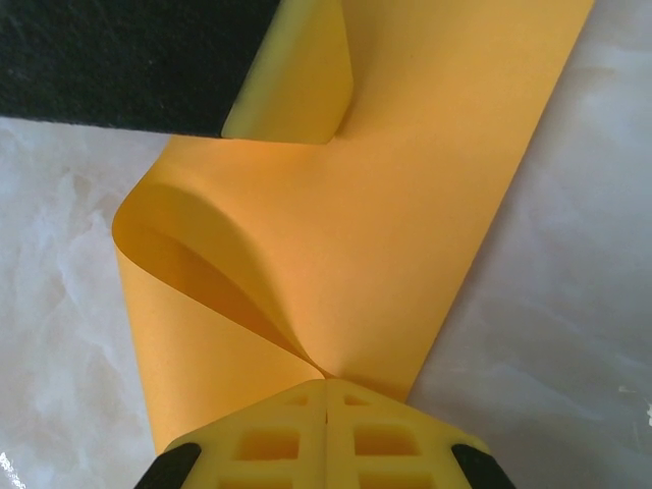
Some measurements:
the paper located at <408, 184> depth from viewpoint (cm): 10
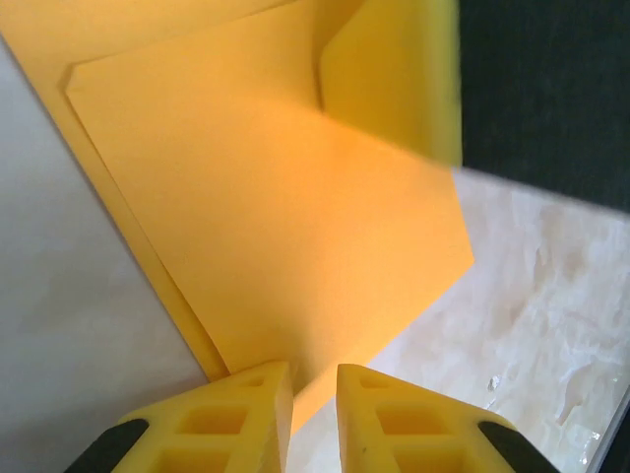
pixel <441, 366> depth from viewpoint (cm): 13
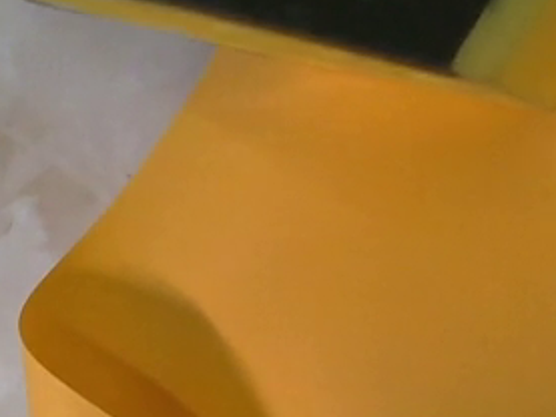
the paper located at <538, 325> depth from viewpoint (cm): 10
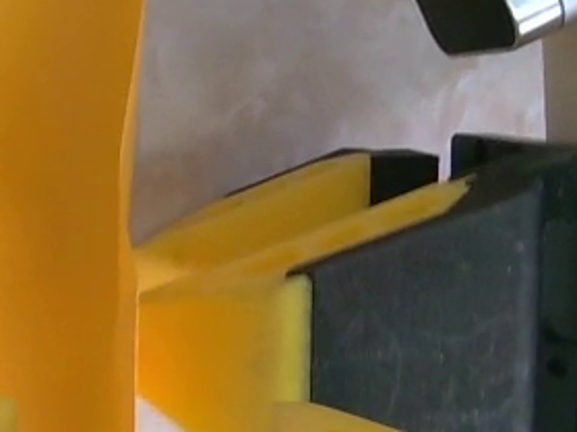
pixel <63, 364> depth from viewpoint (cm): 15
